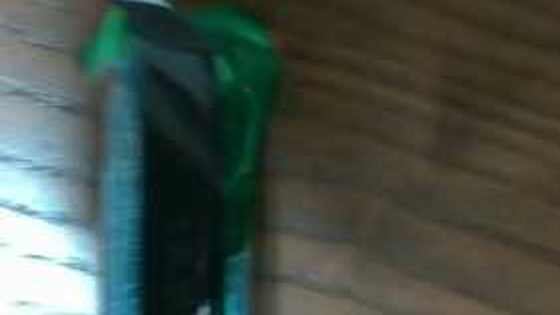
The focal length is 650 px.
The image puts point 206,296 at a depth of 10cm.
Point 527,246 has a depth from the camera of 13cm.
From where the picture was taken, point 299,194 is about 13cm away.
